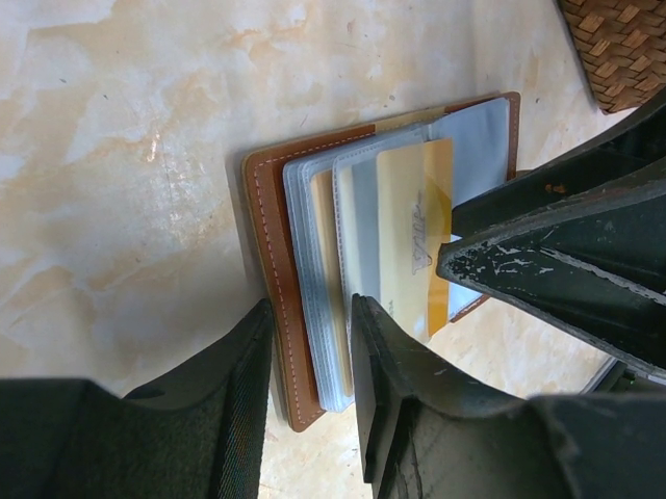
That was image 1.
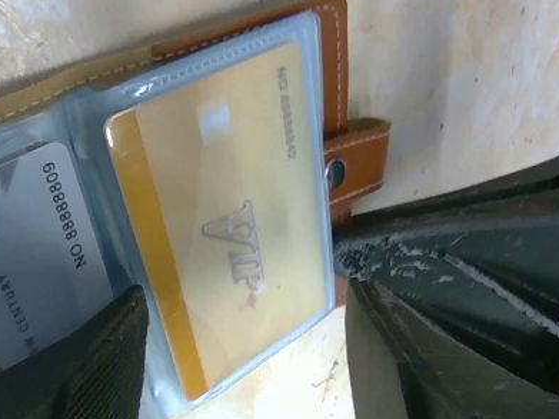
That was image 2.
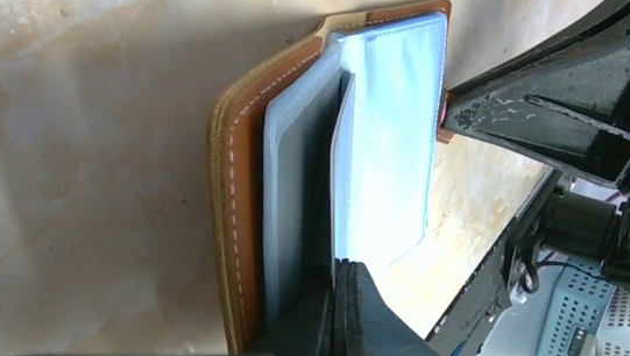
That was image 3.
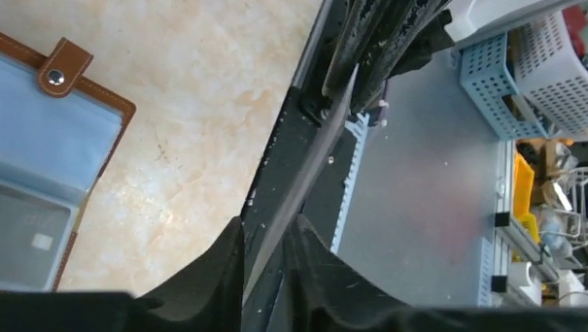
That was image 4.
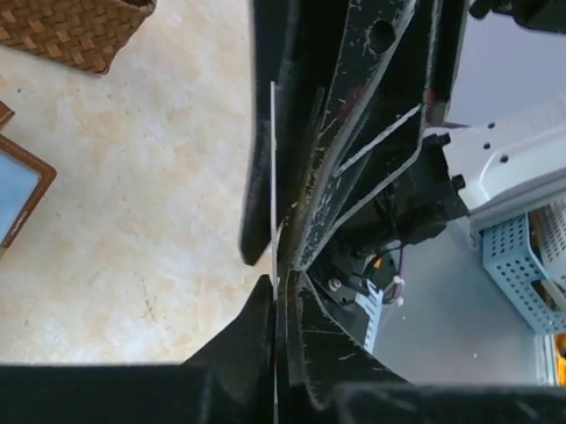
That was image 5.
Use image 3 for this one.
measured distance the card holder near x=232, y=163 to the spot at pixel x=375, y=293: 0.043 m
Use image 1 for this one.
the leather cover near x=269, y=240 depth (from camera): 0.137 m
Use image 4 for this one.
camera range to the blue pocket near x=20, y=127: 0.249 m
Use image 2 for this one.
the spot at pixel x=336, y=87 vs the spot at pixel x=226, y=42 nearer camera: The spot at pixel x=226, y=42
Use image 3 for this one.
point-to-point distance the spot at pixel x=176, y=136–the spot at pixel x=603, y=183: 0.184 m
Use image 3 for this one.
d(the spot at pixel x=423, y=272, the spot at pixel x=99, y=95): 0.220 m
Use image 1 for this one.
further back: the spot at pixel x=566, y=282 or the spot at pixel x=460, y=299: The spot at pixel x=460, y=299
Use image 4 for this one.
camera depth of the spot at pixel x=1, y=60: 0.236 m
